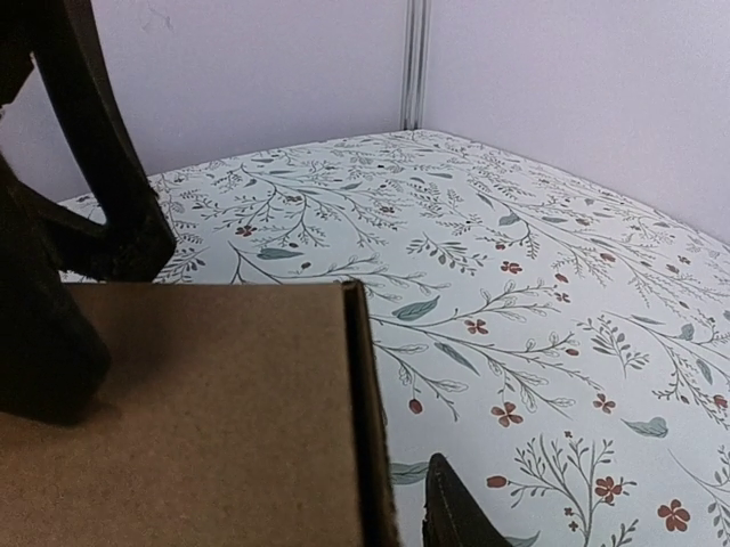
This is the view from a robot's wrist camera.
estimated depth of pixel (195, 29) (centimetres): 42.0
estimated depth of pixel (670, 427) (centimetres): 14.3
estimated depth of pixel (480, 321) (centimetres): 21.7
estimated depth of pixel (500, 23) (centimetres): 51.4
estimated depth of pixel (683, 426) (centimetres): 14.2
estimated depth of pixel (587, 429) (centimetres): 14.9
